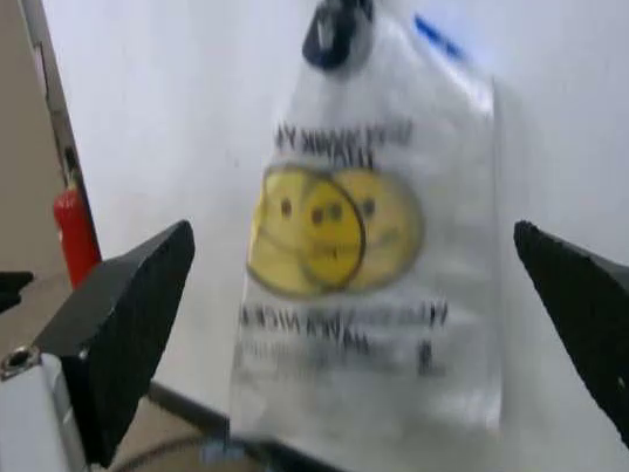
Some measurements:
Tell me the distance from the viewpoint to the garbage bag seen at (351, 247). [centimeters] 44.9
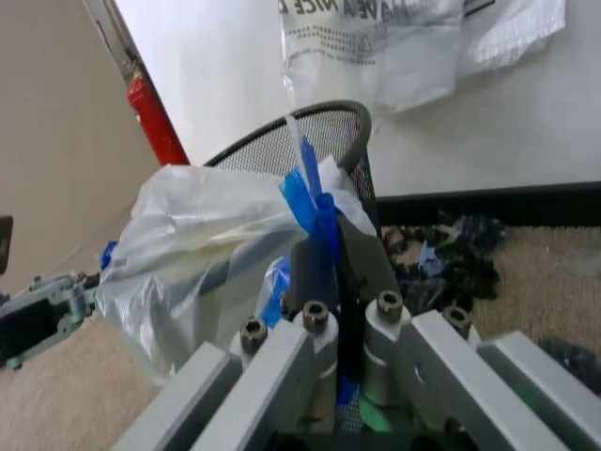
Tell me the distance from the viewpoint to the surface at (75, 255). [centimeters] 186.7
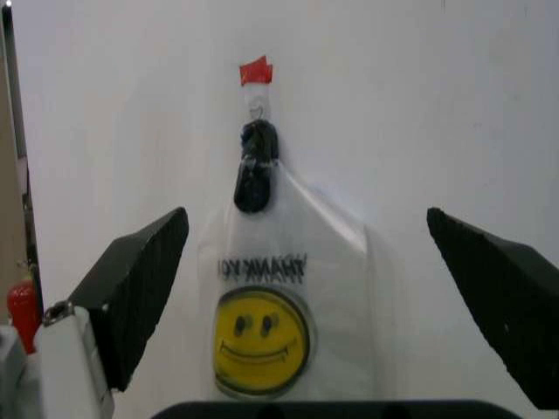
Tell me the distance from the viewpoint to the surface at (451, 325). [centimeters] 34.4
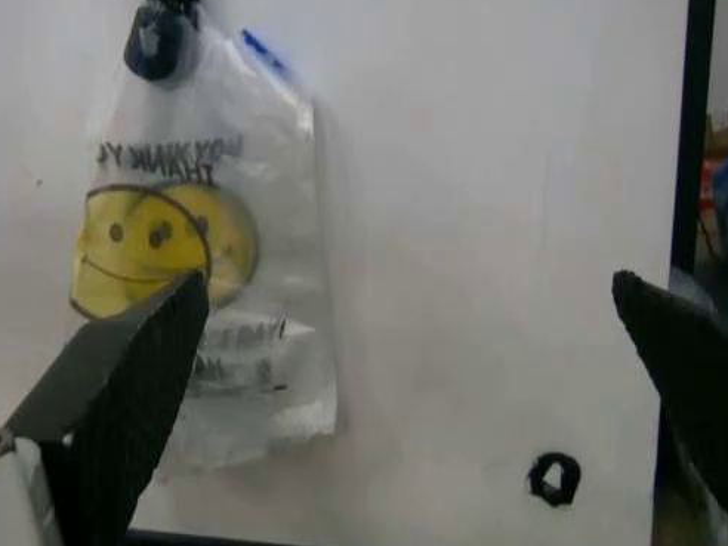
Tell me the distance from the viewpoint to the wall seen at (422, 406). [centimeters] 57.0
